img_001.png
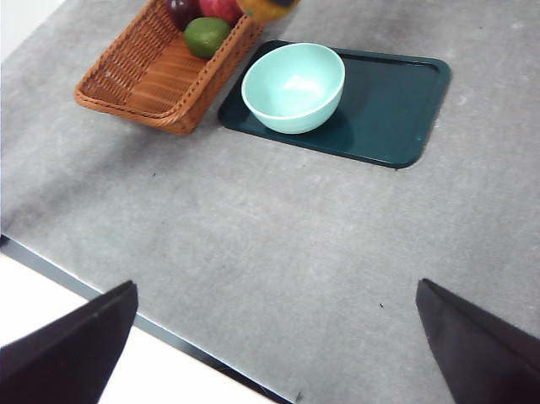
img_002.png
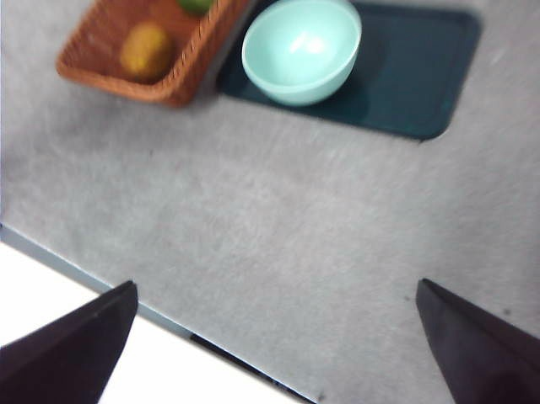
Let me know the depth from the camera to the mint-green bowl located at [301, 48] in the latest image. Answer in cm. 43 cm
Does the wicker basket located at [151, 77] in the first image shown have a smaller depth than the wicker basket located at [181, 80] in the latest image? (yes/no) no
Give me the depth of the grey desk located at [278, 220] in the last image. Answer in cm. 38 cm
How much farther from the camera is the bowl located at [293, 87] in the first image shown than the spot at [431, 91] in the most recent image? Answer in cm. 11 cm
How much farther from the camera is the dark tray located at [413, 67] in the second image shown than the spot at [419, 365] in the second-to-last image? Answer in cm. 8 cm
